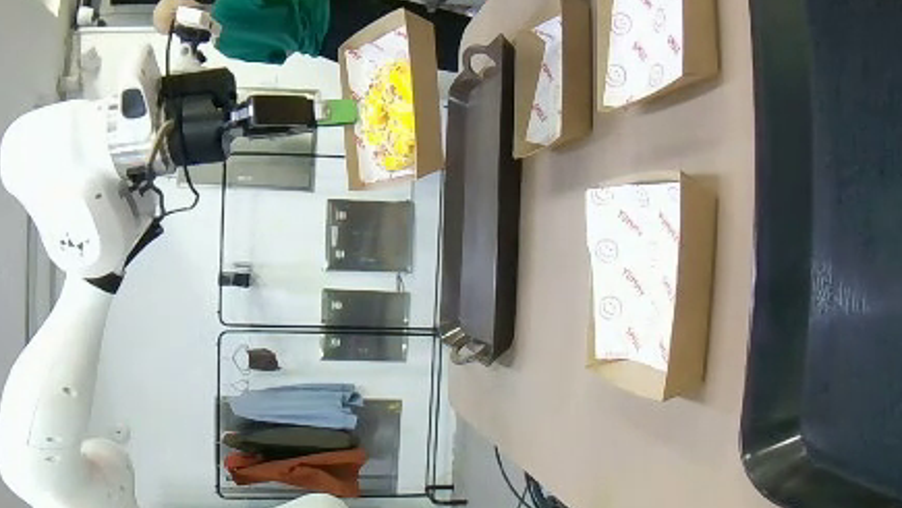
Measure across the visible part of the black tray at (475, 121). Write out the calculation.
Real size ≈ 39.5 cm
Edge pixels: (475, 359), (487, 44)
Apparent size = sqrt((487 - 475)^2 + (359 - 44)^2) = 315 px
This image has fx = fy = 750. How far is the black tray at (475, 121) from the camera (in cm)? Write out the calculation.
Distance from the camera = focal length * real size / apparent size = 750 * 39.5 / 315 = 94.0 cm
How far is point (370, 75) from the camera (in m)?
0.63
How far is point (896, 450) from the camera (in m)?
0.27
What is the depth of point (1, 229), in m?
3.30
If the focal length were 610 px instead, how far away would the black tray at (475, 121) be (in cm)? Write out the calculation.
Distance from the camera = focal length * real size / apparent size = 610 * 39.5 / 315 = 76.5 cm
